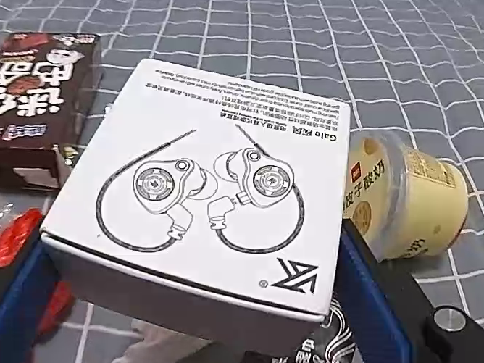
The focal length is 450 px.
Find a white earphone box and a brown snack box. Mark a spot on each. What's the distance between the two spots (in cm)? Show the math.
White earphone box: at (196, 214), depth ≈ 10.5 cm
Brown snack box: at (19, 123), depth ≈ 30.2 cm
Difference across the image ≈ 12.8 cm
Depth difference = 30.2 - 10.5 = 19.7 cm
Straight-line distance = √(difference across the image² + depth difference²) = √(12.8² + 19.7²) = 23.5 cm
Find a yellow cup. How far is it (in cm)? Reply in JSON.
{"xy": [406, 201], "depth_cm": 22.6}
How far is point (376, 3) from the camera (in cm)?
58.7
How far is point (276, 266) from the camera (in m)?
0.096
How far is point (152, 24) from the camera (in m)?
0.517
